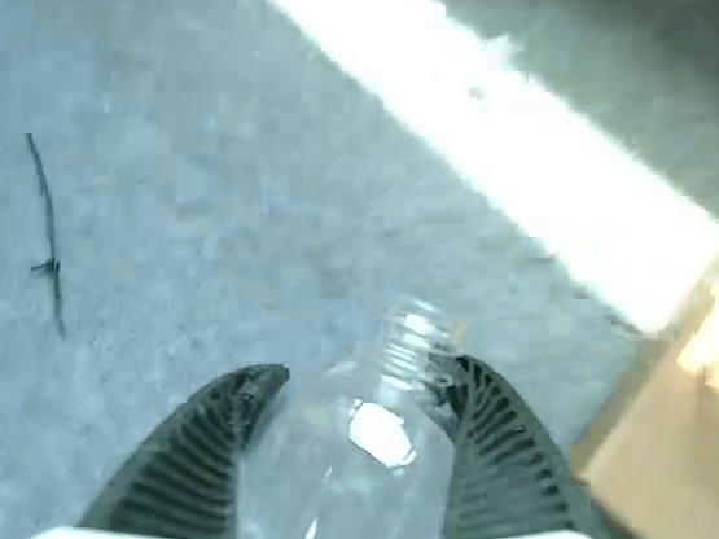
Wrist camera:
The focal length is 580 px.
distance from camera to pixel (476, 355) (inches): 10.6
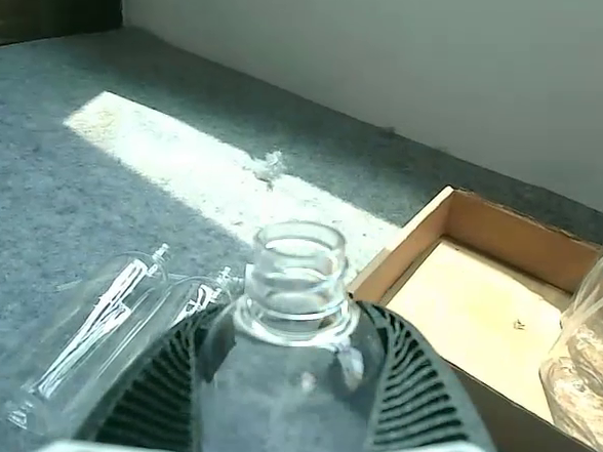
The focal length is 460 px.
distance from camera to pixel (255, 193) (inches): 14.8
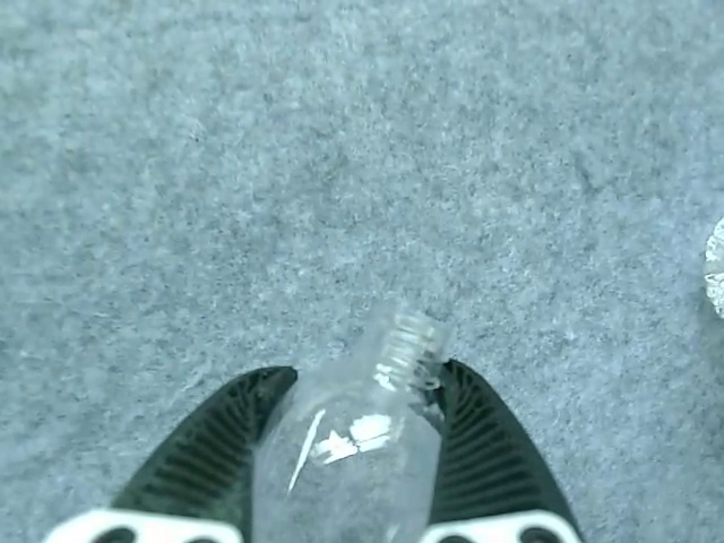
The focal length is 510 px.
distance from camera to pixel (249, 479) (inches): 3.5
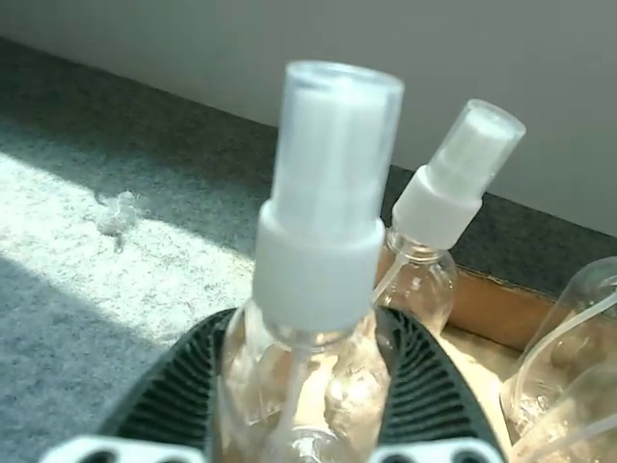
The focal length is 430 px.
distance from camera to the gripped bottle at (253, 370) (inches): 3.9
